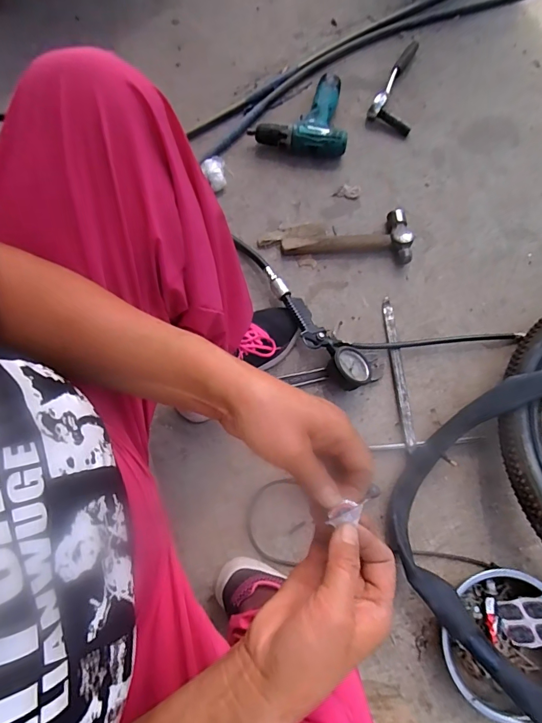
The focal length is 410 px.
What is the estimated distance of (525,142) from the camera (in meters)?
0.884

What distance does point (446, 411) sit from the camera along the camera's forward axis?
0.725 metres

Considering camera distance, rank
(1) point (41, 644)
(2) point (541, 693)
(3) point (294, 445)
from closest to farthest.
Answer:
(1) point (41, 644) → (3) point (294, 445) → (2) point (541, 693)

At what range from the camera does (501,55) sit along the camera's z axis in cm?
96.0

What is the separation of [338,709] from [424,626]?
0.340m

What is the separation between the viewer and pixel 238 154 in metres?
0.843

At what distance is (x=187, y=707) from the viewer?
0.864 ft

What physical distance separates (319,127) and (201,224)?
57.5 centimetres

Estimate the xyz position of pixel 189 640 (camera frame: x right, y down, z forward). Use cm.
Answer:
(-7.9, 27.0, 39.5)

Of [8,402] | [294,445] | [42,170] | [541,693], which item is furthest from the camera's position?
[541,693]

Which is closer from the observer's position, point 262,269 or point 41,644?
point 41,644

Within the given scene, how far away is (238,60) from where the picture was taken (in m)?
0.924

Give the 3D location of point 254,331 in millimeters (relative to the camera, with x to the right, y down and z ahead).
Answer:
(-27, -50, 671)

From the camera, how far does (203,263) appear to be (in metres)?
0.425

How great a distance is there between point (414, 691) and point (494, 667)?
15.0cm

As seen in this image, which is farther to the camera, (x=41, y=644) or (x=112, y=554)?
(x=112, y=554)

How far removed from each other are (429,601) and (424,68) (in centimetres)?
106.2

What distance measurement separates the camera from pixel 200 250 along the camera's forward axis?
0.416 m

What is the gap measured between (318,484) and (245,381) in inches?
3.53

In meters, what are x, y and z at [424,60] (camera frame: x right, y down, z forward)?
(0.349, -0.686, 0.931)

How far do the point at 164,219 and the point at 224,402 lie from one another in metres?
0.176

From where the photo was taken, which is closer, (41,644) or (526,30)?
(41,644)

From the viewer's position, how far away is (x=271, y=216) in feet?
2.650
